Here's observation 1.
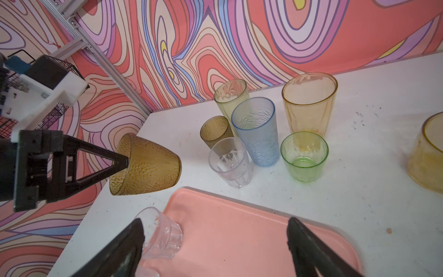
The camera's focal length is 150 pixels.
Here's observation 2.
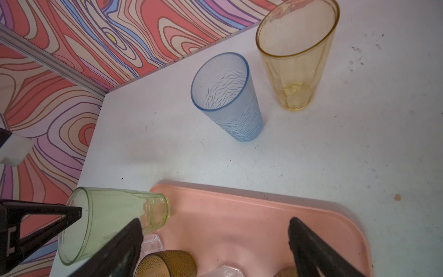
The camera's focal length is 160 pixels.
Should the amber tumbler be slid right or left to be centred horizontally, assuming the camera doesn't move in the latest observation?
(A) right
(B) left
B
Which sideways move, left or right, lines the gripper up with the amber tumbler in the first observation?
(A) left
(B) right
A
